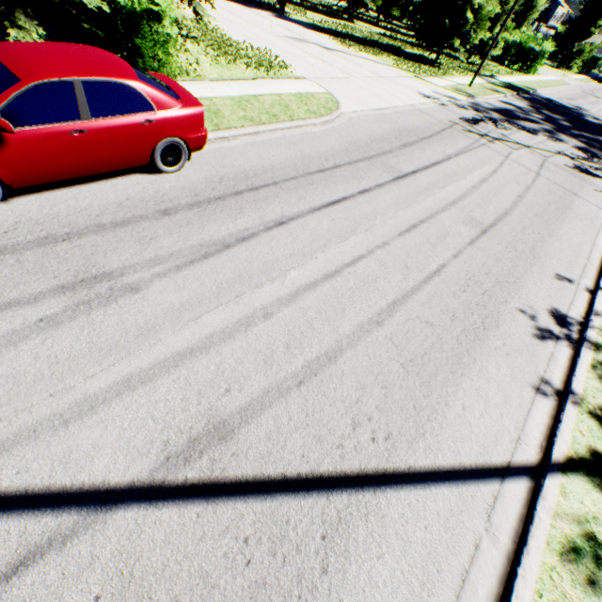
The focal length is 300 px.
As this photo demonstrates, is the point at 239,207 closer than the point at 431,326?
No

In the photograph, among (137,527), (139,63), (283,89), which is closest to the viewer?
(137,527)

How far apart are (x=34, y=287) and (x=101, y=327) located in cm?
108

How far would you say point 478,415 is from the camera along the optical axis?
13.6 ft

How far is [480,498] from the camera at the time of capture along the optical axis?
11.4 feet

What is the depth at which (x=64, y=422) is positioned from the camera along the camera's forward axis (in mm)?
2986

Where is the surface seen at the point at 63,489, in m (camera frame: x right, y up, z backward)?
(-2.11, -1.67, -2.67)

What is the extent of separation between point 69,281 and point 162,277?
113cm

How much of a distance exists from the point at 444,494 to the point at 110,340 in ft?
14.0

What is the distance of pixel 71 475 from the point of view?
2.74m

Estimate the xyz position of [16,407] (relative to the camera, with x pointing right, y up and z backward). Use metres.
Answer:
(-2.81, -1.06, -2.97)

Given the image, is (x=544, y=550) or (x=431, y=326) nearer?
(x=544, y=550)

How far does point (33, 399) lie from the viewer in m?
3.05

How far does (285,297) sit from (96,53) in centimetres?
513

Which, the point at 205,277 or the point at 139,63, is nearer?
the point at 205,277

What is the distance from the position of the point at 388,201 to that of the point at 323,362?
5079 millimetres

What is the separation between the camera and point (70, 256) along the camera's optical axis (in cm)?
426

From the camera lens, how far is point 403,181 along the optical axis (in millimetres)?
8453

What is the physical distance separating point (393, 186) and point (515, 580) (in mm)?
7751

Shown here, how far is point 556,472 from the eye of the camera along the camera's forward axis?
148 inches

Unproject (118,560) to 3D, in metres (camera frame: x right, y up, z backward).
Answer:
(-1.50, -2.13, -2.47)

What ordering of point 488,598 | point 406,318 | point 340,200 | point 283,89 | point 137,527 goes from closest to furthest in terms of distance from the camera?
point 137,527, point 488,598, point 406,318, point 340,200, point 283,89

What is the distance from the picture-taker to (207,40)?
42.1 feet
